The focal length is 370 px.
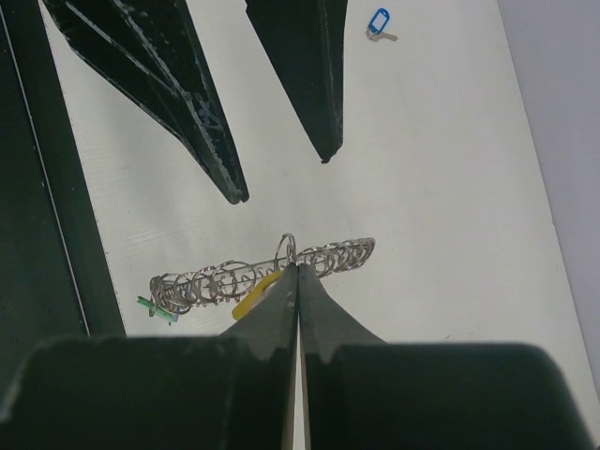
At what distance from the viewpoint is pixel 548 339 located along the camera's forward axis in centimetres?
62.1

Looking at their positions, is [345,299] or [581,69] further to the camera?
[581,69]

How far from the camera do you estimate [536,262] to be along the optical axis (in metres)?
0.627

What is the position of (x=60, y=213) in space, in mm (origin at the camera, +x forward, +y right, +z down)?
(388, -258, -18)

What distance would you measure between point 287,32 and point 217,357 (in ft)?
0.391

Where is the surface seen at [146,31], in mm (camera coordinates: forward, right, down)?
(97, -41, -53)

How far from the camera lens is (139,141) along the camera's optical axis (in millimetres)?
420

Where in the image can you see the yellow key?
(253, 300)

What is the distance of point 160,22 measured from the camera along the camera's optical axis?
93 millimetres

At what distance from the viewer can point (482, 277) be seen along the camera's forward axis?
582mm

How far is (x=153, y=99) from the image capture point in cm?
11.8

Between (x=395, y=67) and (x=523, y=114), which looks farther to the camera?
(x=523, y=114)

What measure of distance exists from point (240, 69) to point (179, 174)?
0.160 meters

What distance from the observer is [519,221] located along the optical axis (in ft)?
2.035

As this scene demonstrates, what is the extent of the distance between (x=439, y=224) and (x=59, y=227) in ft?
1.643

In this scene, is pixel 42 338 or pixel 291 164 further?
pixel 291 164

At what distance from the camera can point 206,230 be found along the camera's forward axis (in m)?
0.439

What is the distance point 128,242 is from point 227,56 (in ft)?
0.858
